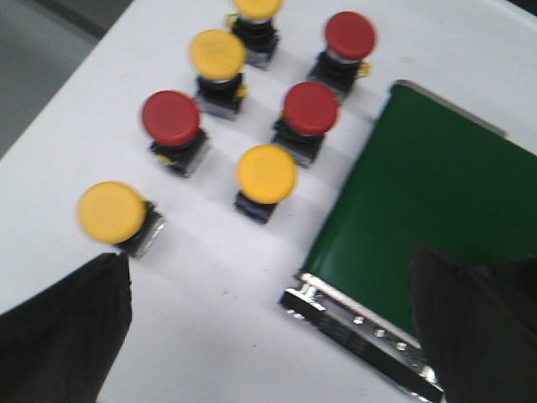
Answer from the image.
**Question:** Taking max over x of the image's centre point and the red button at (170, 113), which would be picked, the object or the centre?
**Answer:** the centre

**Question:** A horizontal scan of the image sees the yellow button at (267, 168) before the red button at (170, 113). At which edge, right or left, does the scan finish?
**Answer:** left

